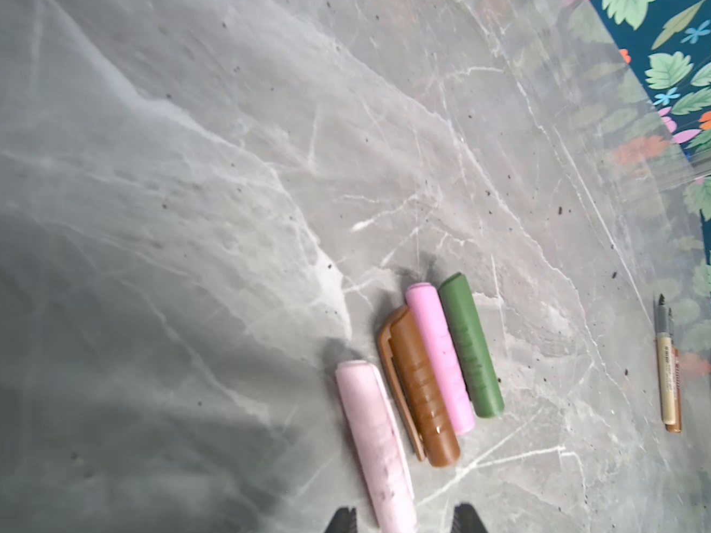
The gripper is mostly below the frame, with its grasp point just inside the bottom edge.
Projected onto the approach axis, the distance from the fingertips to the pale pink cap near (375, 446) comes to 26 mm.
The brown cap near (423, 390) lies ahead of the gripper tips, along the gripper axis, by 47 mm.
To aim the arm at the brown cap near (423, 390), jog it 7 mm right and 6 mm up.
The off-center distance of the pale pink cap near (375, 446) from the gripper centerline is 9 mm left.
